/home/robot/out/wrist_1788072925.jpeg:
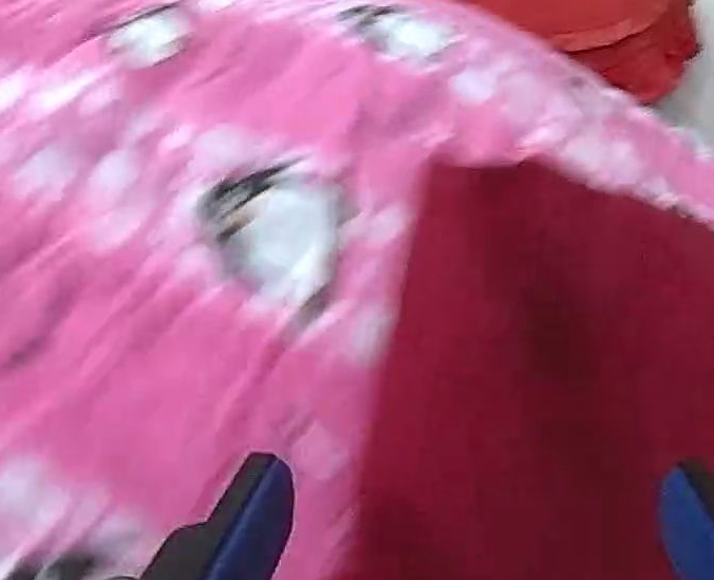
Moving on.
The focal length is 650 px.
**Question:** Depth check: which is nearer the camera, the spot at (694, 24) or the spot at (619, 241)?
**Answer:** The spot at (619, 241) is closer to the camera.

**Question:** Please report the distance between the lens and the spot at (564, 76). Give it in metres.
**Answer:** I'd estimate 0.340 m.

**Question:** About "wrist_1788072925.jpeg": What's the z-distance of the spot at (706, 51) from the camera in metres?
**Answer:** I'd estimate 0.620 m.

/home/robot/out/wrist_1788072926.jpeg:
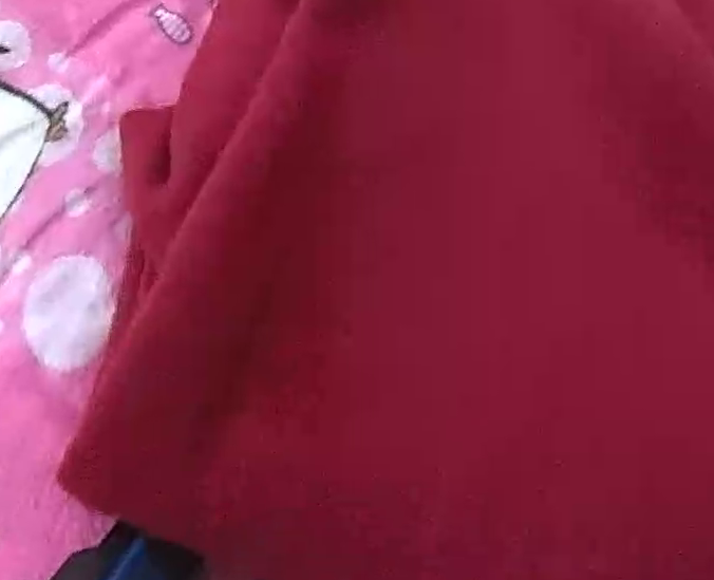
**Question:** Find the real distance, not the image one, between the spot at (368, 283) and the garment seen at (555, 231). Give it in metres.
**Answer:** It comes to 0.048 m.

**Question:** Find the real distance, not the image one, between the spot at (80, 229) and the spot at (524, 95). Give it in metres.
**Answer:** The distance is about 0.108 m.

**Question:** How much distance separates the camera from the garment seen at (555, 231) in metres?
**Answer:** Its depth is about 0.141 m.

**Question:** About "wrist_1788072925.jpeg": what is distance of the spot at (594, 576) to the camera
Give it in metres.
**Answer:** Roughly 0.166 m from the viewpoint.

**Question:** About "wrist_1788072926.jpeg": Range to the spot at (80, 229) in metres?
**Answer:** Close to 0.128 m.

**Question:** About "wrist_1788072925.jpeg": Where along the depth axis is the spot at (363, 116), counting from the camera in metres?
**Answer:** Maybe 0.242 m.

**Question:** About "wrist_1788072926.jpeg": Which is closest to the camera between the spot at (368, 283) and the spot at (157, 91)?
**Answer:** The spot at (368, 283) sits closer.

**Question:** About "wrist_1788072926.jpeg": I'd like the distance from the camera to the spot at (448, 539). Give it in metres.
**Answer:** It's about 0.114 m away.

